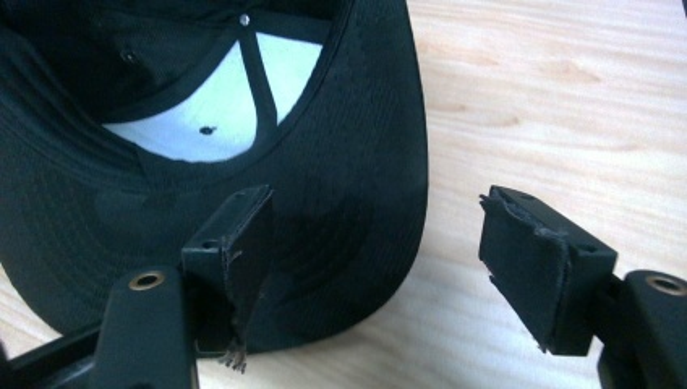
distance from camera to the surface at (431, 367)?
(A) 14.1 cm
(B) 7.1 cm
(A) 14.1 cm
Which is closer to where the photo was taken from, the surface at (460, 287) or the surface at (569, 294)?
(A) the surface at (569, 294)
(B) the surface at (460, 287)
(A) the surface at (569, 294)
Under 21 cm from the camera, the surface at (584, 41)?
(A) Yes
(B) No
(B) No
Which has the lower depth value, the surface at (514, 342) or the surface at (658, 234)?
(A) the surface at (658, 234)
(B) the surface at (514, 342)
(B) the surface at (514, 342)
